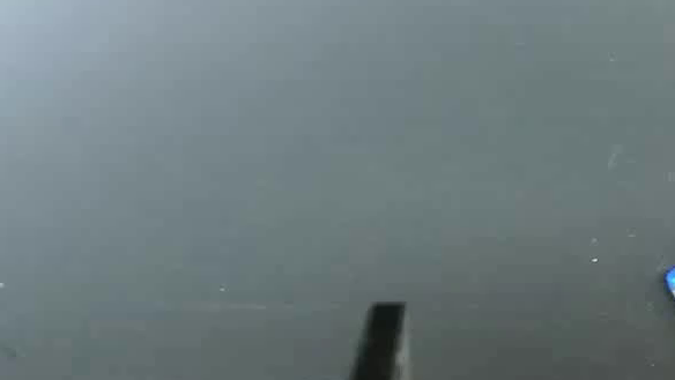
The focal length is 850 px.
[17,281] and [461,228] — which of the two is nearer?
[461,228]

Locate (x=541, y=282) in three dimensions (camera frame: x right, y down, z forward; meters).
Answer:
(0.130, 0.059, 0.527)

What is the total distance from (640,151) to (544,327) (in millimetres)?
129

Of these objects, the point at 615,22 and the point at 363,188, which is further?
the point at 363,188

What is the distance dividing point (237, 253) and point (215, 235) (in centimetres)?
1.8

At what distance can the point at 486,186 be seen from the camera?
1.694 ft

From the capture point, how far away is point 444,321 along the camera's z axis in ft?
1.781

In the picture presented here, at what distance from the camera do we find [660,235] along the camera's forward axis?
1.664ft

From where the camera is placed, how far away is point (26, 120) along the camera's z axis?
0.548m

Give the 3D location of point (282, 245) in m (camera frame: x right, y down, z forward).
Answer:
(-0.033, 0.035, 0.544)

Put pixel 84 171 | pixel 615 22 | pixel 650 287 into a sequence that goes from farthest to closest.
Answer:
pixel 84 171 > pixel 650 287 > pixel 615 22

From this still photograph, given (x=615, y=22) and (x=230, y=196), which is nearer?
(x=615, y=22)

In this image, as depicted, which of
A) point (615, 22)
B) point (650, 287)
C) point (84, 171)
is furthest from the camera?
point (84, 171)

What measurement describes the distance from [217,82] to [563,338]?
0.268 metres

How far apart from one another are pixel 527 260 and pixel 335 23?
0.185m

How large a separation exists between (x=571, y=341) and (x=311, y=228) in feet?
0.601

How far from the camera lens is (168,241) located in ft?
1.822

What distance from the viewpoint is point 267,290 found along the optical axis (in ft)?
1.817

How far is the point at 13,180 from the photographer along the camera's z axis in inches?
22.03

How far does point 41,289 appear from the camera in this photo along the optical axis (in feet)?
1.892

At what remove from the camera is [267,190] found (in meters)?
0.537

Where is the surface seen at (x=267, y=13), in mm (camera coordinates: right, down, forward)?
(-38, -101, 510)

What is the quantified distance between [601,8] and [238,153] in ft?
0.763
